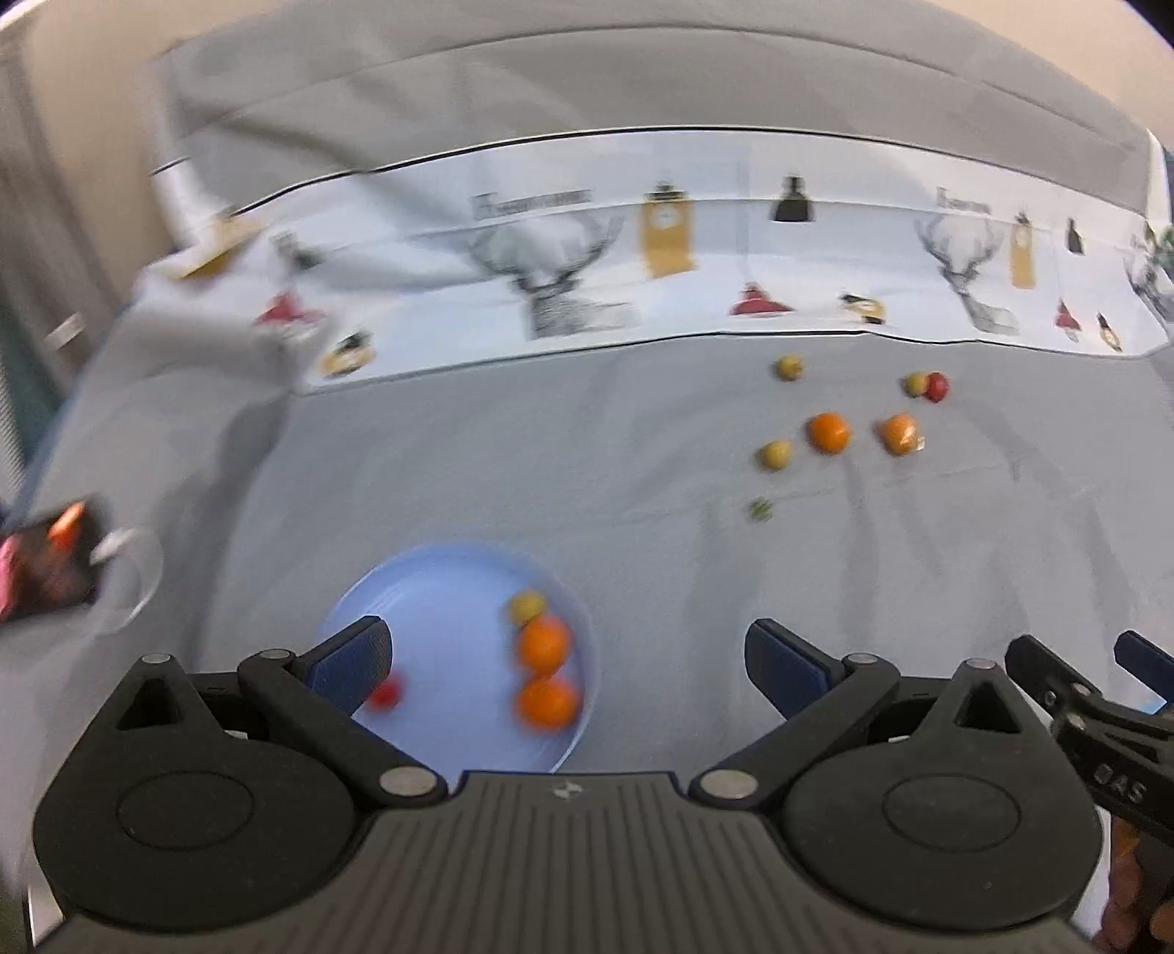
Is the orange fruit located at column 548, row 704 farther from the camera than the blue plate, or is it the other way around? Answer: The blue plate
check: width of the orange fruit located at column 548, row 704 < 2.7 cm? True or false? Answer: False
